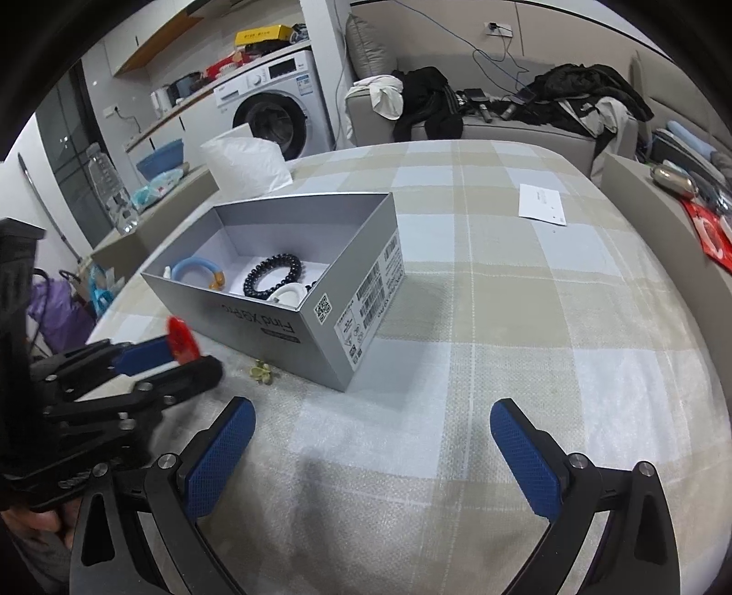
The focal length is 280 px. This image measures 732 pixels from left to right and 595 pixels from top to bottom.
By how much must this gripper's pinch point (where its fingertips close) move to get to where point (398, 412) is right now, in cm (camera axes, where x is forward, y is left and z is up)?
(0.3, -1.0, -1.0)

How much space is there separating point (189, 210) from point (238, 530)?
60.2 centimetres

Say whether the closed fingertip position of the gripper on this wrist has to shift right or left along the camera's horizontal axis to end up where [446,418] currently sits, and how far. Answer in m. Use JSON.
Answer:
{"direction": "right", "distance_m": 0.033}

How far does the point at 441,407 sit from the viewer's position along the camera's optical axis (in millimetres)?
130

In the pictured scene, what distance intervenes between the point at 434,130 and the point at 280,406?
116.0 centimetres

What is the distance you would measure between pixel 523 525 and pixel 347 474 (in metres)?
0.084

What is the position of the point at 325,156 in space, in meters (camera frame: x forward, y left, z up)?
(0.471, 0.093, 0.310)

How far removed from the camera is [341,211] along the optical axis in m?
0.178

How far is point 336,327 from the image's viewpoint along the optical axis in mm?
125

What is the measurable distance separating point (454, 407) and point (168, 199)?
0.621 metres

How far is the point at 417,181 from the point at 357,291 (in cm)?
23.7

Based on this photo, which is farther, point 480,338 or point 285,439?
point 480,338

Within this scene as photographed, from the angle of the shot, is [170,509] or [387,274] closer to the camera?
[170,509]

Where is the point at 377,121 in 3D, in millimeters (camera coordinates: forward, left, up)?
(949, -10, 799)

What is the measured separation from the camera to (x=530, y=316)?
0.508 ft

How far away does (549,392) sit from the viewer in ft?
0.398

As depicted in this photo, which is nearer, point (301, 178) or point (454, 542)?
point (454, 542)

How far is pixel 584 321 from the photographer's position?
0.143 m

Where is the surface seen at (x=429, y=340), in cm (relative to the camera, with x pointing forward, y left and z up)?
(15.8, -3.1, -1.3)

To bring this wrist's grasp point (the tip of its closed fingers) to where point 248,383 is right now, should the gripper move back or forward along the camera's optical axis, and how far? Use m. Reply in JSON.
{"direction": "forward", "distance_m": 0.030}

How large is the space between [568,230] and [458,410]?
20.2 cm

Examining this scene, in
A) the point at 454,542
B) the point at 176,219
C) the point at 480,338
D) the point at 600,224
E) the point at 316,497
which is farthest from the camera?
the point at 176,219

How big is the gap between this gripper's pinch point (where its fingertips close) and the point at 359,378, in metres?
0.022

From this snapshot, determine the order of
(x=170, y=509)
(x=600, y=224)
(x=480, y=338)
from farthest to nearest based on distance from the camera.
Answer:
(x=600, y=224), (x=480, y=338), (x=170, y=509)

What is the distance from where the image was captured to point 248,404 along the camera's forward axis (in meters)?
0.101

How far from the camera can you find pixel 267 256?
23.1cm

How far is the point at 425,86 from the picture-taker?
95.8cm
